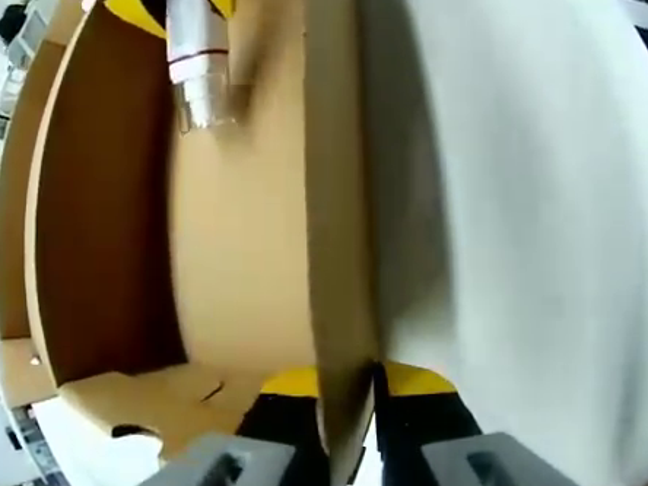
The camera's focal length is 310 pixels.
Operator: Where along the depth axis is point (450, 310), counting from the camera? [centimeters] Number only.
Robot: 13.6
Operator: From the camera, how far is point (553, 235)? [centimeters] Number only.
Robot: 11.8
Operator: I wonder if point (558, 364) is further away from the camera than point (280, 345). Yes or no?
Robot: No
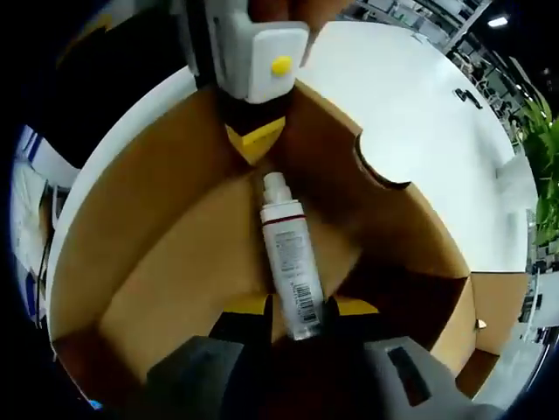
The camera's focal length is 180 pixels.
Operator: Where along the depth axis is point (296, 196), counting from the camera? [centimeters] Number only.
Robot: 15.7
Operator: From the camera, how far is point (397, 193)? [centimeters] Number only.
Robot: 7.4
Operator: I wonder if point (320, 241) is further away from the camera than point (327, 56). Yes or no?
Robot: No
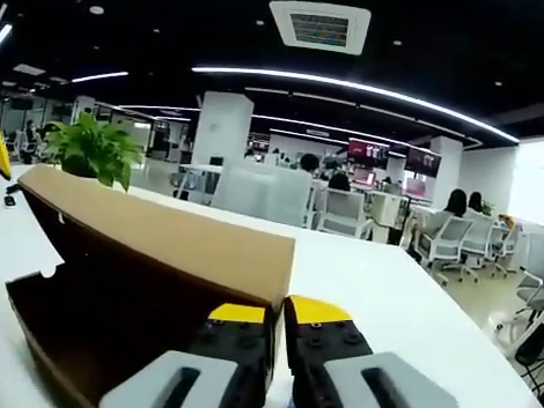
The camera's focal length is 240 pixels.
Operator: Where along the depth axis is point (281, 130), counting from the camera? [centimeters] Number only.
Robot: 451.5
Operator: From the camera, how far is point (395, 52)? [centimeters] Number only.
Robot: 231.8
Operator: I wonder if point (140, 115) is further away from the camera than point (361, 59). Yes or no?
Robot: Yes
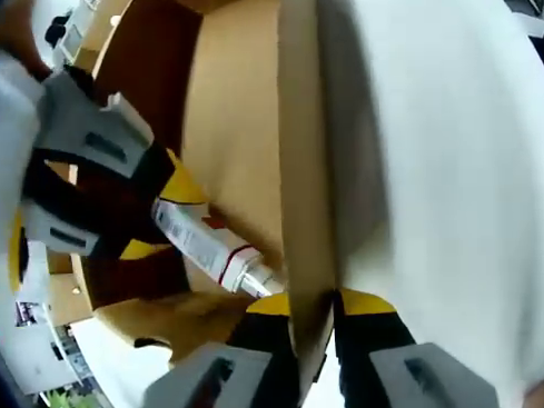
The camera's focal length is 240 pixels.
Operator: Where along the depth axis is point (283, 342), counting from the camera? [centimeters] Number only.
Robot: 7.1
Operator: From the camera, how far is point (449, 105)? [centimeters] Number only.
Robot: 11.2
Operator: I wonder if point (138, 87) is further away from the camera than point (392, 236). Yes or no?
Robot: Yes
